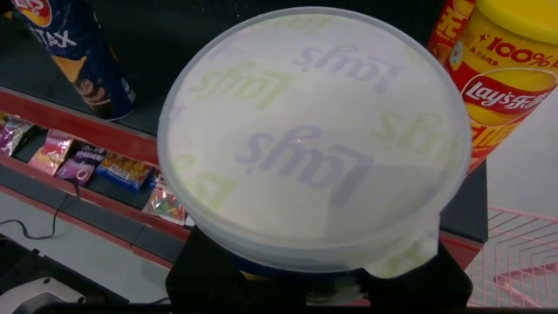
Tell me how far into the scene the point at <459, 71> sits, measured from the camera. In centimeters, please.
Measured from the camera, the point at <459, 71> is 19.1 centimeters away.

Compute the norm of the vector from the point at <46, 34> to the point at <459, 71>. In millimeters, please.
The segment joining the point at <46, 34> and the point at <459, 71> has a length of 368 millimeters.

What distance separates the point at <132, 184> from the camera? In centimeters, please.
The point at <132, 184> is at a depth of 79.2 centimeters.

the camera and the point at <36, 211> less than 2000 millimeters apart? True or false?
True

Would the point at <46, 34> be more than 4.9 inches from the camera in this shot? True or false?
True

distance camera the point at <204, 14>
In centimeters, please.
The point at <204, 14> is at a depth of 54.7 centimeters.

